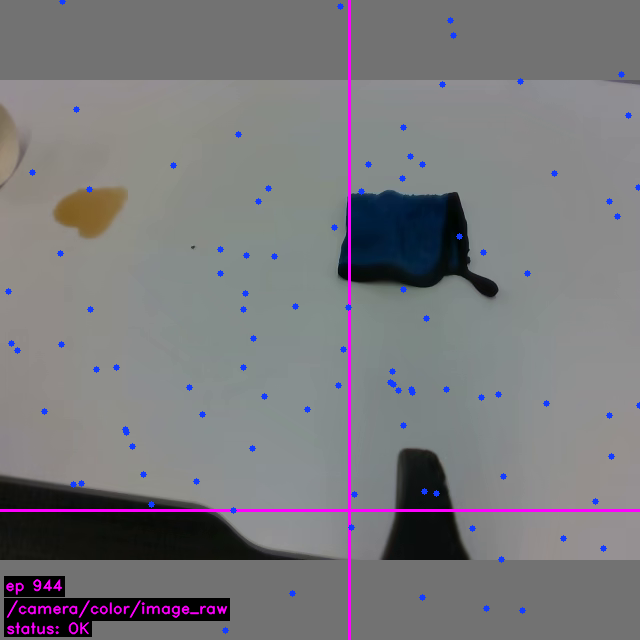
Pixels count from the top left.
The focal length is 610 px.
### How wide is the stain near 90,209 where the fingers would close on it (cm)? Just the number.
6.4

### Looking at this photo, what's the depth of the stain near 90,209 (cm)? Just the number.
62.1

